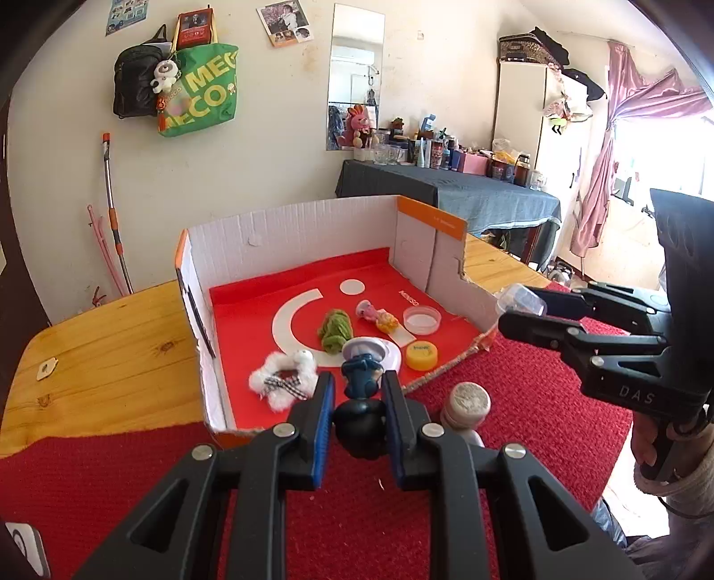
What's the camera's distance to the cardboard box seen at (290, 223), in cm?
That's 31.0 cm.
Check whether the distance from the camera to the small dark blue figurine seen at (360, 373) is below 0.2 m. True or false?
true
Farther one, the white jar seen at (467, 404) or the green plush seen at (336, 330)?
That's the green plush.
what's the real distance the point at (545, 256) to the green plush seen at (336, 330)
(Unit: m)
Just about 1.806 m.
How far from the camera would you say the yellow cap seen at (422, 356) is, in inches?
It's about 9.4 in away.
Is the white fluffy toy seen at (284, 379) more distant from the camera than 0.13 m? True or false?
true
